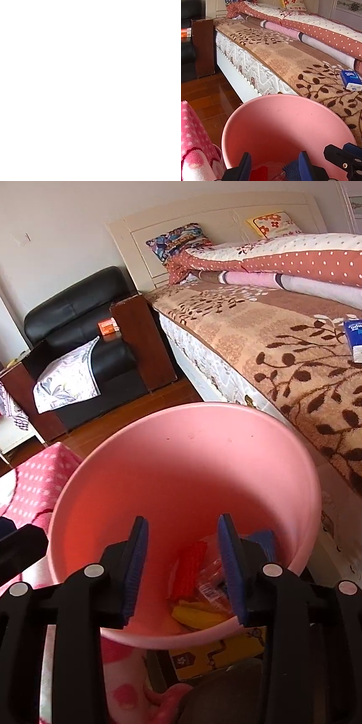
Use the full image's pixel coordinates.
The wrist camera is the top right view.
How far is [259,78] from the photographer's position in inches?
26.44

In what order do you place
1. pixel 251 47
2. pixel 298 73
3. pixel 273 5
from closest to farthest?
1. pixel 298 73
2. pixel 251 47
3. pixel 273 5

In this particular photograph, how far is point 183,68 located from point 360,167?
1.394 metres

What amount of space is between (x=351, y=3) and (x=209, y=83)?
2.805m

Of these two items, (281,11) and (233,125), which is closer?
(233,125)

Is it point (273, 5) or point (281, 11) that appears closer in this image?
point (281, 11)

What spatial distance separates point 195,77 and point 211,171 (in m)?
1.281

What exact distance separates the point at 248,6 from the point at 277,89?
105.1 centimetres

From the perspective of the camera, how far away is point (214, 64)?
1362 mm

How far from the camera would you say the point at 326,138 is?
0.973 ft

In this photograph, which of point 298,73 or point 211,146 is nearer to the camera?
point 211,146

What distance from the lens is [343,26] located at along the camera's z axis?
0.558 m

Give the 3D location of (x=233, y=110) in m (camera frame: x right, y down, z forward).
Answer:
(-0.277, 0.137, 1.043)

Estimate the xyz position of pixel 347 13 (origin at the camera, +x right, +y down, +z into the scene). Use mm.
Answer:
(1433, -1589, 2359)

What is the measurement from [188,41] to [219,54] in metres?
0.342

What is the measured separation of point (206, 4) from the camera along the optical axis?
4.721ft

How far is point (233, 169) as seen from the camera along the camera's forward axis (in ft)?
0.294

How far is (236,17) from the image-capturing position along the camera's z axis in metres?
1.402

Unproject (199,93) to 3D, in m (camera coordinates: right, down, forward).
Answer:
(-0.608, 0.008, 1.152)

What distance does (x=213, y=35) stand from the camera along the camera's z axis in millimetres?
1265

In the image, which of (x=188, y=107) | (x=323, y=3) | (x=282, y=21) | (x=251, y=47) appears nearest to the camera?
(x=188, y=107)

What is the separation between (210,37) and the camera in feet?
3.839

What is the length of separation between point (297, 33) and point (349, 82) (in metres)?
0.488
